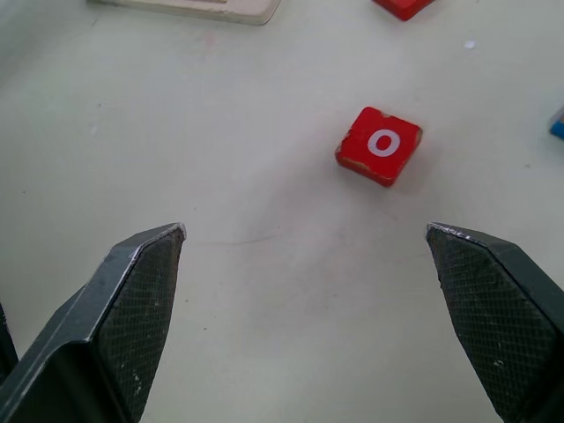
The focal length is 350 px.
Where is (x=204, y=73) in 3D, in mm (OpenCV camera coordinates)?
(-46, -86, 216)

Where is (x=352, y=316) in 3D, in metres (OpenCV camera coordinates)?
(0.031, 0.044, 0.145)

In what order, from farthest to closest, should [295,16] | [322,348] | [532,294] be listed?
[295,16], [322,348], [532,294]

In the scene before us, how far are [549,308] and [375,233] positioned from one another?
97mm

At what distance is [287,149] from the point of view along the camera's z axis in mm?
183

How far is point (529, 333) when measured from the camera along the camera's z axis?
0.202 feet

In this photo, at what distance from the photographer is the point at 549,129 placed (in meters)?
0.151

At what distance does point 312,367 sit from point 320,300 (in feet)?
0.089

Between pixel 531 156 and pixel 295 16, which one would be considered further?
pixel 295 16

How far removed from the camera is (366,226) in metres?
0.159

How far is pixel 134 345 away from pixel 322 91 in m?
0.161

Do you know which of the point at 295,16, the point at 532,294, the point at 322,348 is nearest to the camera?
the point at 532,294

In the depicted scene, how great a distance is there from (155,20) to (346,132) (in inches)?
6.69

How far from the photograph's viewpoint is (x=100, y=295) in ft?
0.205

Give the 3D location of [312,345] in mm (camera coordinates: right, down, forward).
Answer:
(15, 57, 146)

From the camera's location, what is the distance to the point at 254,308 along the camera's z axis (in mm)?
160

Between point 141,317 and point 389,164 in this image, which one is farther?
point 389,164

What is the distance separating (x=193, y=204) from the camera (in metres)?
0.186

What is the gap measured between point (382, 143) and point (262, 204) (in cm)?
6.5

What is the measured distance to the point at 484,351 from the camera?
74 millimetres

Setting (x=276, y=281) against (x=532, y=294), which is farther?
(x=276, y=281)

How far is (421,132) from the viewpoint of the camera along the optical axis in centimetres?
16.0

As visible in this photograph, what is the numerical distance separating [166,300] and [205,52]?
0.186 meters
